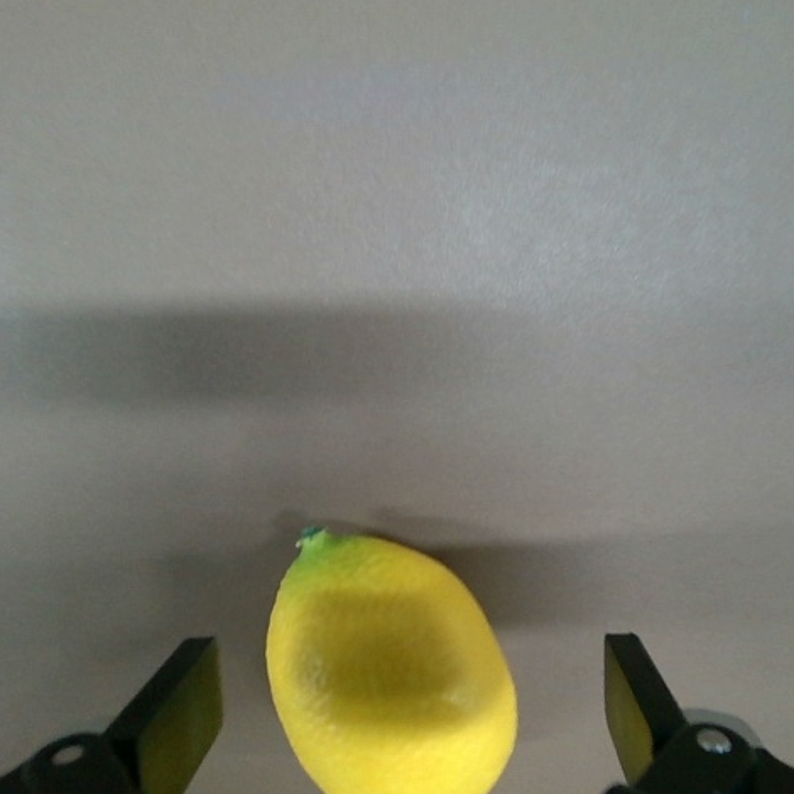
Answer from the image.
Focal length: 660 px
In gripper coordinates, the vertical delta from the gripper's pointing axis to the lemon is 0.6 cm down.
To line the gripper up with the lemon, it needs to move 0.4 cm to the left.
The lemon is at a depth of 15.1 cm.
